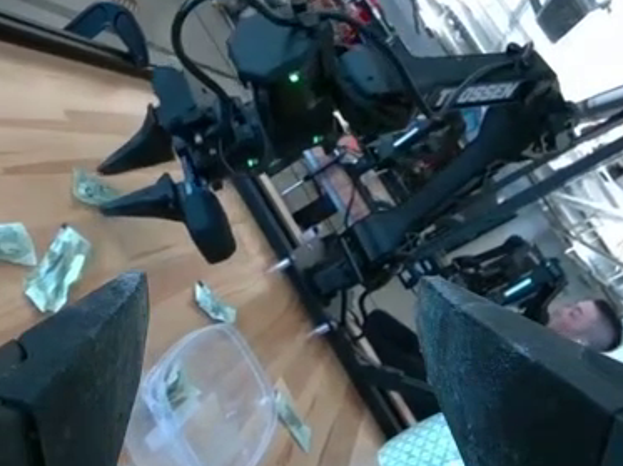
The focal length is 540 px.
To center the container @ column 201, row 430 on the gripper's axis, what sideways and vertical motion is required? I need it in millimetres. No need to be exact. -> left: 40 millimeters and down: 230 millimeters
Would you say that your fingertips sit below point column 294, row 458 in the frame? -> no
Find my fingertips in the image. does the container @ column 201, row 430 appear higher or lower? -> lower
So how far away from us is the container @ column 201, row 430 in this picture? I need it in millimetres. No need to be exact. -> 394 millimeters
